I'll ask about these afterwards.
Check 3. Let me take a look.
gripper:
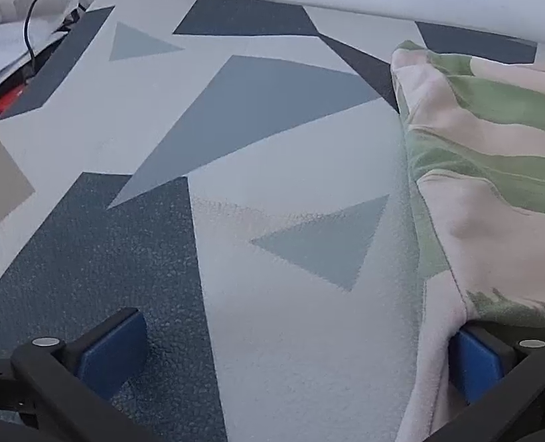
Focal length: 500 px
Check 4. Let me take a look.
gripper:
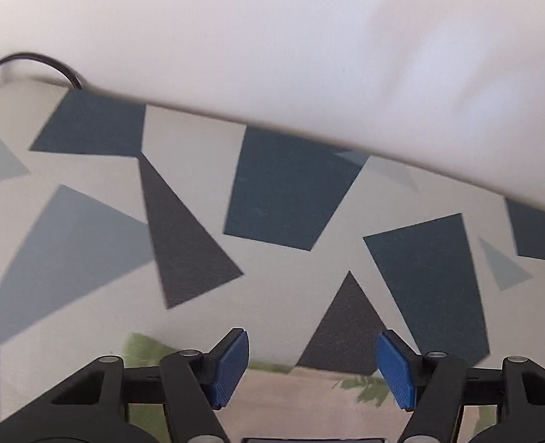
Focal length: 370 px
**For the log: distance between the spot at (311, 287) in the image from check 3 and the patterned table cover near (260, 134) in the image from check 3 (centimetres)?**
approximately 10.7 cm

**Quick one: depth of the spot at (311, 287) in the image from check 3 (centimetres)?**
approximately 18.3 cm

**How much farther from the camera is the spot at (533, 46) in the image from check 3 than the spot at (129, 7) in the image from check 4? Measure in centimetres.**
10.5 cm

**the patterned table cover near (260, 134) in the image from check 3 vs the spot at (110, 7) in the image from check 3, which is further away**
the spot at (110, 7) in the image from check 3

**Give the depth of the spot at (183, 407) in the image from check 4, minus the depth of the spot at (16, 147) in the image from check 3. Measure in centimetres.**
-18.6 cm

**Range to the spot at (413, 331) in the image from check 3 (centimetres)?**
approximately 16.7 cm

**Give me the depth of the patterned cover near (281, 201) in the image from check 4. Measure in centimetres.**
approximately 28.2 cm

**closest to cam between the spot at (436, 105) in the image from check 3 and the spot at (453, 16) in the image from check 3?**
the spot at (436, 105) in the image from check 3

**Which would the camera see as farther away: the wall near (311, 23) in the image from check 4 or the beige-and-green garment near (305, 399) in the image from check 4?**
the wall

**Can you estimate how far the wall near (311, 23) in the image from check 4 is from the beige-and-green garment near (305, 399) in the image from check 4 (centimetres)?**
approximately 27.1 cm

